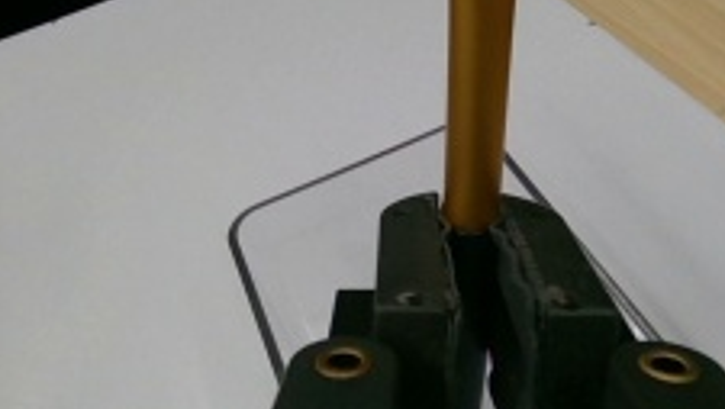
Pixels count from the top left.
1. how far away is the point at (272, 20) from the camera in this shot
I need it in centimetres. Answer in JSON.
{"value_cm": 39.6}
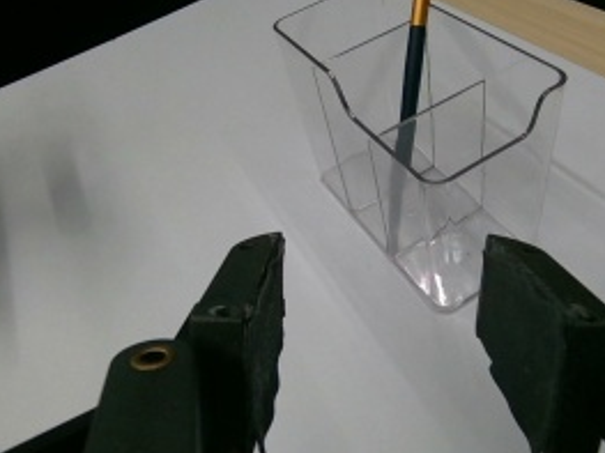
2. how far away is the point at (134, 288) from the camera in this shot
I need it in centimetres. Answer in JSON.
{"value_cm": 29.6}
